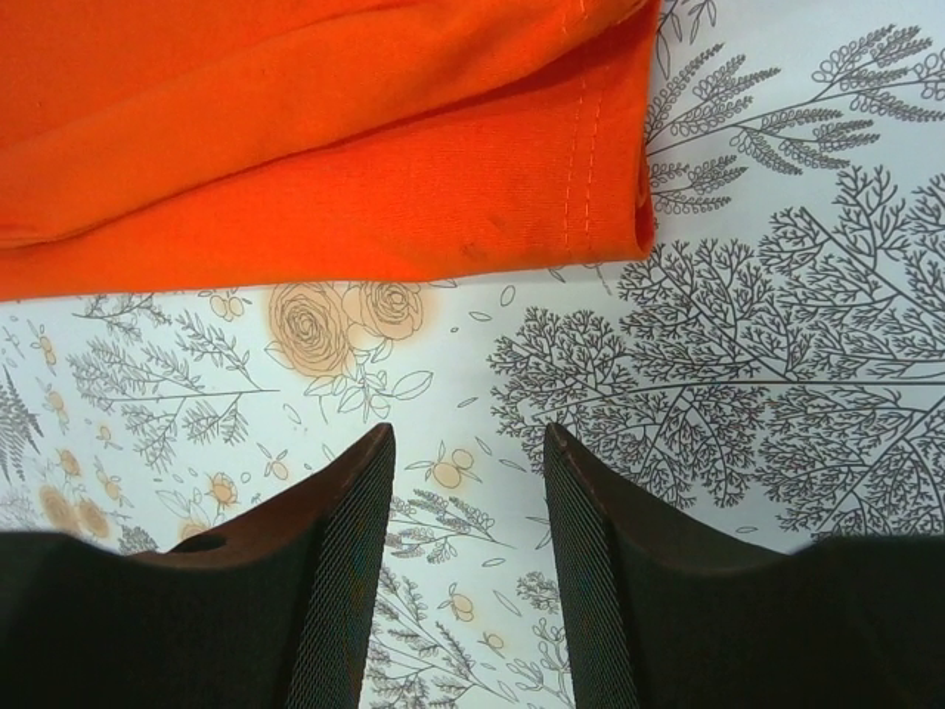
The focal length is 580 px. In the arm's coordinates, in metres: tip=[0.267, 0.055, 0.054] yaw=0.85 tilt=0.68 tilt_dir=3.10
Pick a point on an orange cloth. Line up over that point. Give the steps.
Orange cloth: pixel (217, 144)
Where the gripper would land: (531, 378)
Offset right in the image ≈ -0.109 m
Offset up in the image ≈ 0.071 m
Image right, in the arm's axes = (cos(yaw), sin(yaw)) = (cos(0.85), sin(0.85)) = (0.660, 0.751)
Image up, in the arm's axes = (-sin(yaw), cos(yaw)) = (-0.751, 0.660)
Move = offset right × image right + offset up × image up = -0.109 × (0.660, 0.751) + 0.071 × (-0.751, 0.660) = (-0.125, -0.035) m
New position = tip + move = (0.267, 0.055) + (-0.125, -0.035) = (0.142, 0.020) m
Length of the move = √((-0.125)² + (-0.035)²) = 0.130 m
Lined up before the move (within 0.02 m)? 0.130 ≥ 0.02, so no
